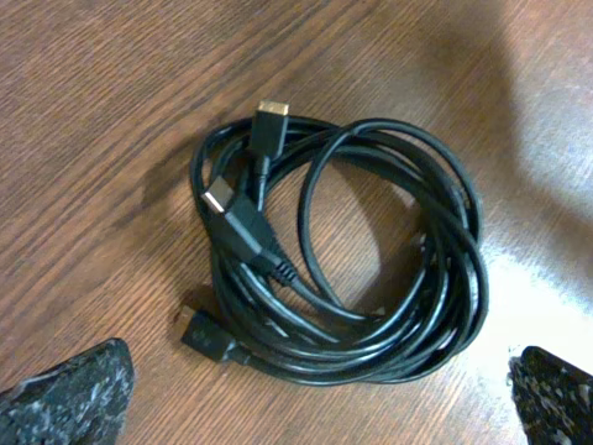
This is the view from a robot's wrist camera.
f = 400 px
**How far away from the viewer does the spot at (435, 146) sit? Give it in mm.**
197 millimetres

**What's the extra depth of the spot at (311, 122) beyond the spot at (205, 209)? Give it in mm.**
41 millimetres

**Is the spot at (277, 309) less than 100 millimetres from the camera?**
no

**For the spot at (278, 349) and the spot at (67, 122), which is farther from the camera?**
the spot at (67, 122)

